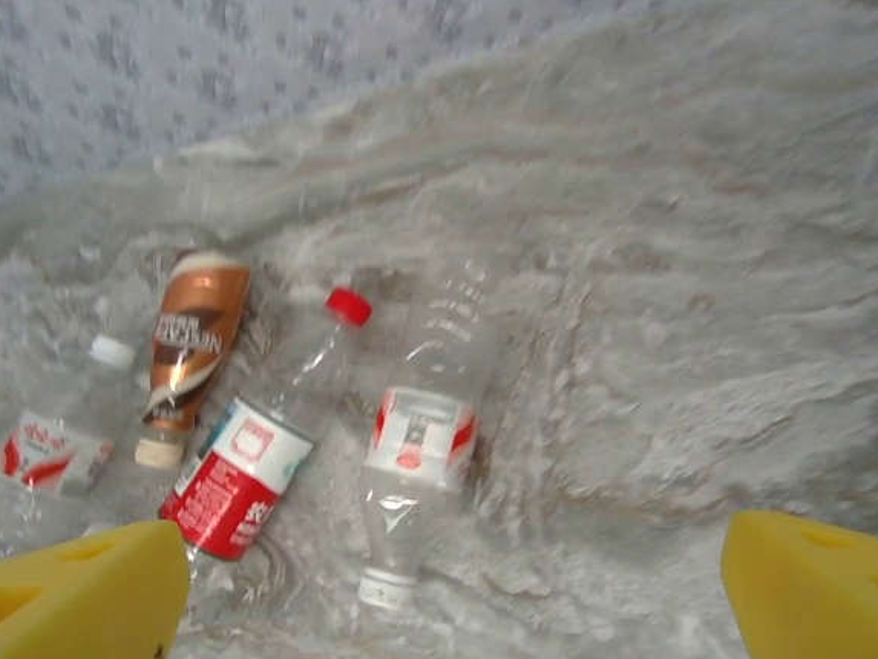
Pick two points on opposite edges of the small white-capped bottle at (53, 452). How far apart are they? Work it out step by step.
True size ≈ 6.7 cm
Edge pixels: (13, 430), (97, 477)
Size in pixels = √((97 − 13)² + (477 − 430)²) = 96 px
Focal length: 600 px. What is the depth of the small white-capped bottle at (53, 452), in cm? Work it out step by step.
Distance = focal length × true size ÷ size in pixels = 600 × 6.7 ÷ 96 = 41.9 cm
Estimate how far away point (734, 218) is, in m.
0.40
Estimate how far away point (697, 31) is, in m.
0.47
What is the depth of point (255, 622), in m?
0.39
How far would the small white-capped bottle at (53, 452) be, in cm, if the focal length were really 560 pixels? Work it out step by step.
Distance = focal length × true size ÷ size in pixels = 560 × 6.7 ÷ 96 = 39.1 cm
